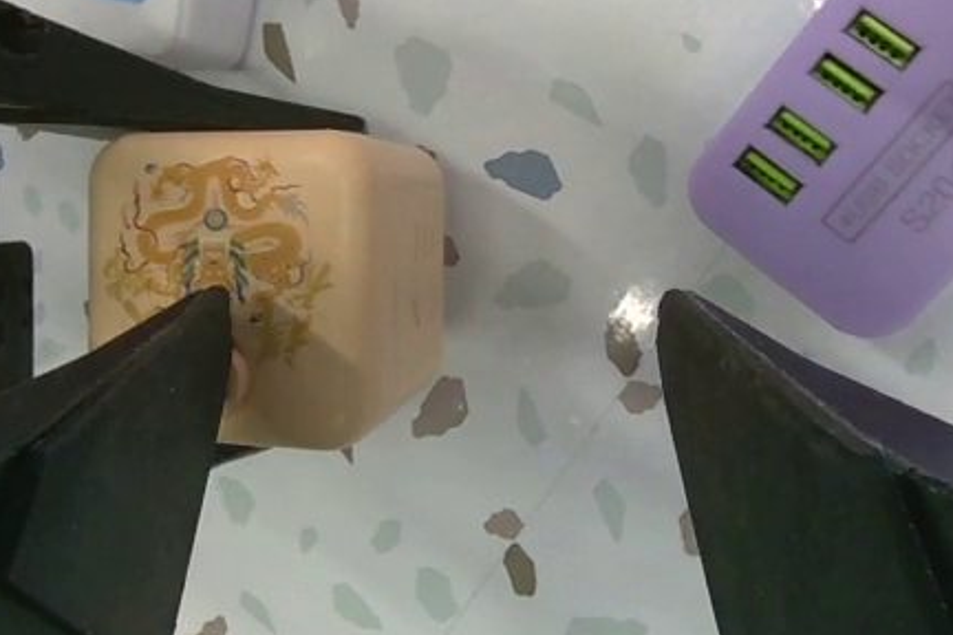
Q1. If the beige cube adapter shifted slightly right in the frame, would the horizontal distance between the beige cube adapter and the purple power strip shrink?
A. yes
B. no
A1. A. yes

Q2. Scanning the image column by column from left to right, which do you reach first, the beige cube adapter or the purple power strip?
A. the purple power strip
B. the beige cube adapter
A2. B. the beige cube adapter

